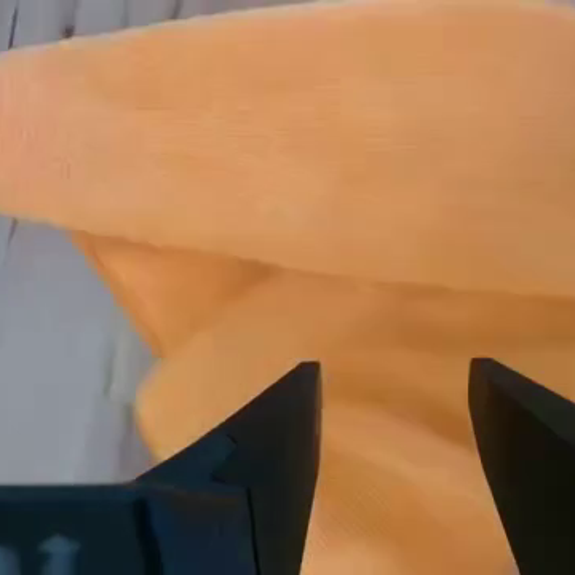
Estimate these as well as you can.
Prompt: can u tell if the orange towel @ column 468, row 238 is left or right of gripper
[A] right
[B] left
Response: A

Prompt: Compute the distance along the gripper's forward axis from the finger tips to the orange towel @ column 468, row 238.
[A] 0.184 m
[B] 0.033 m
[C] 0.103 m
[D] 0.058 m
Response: D

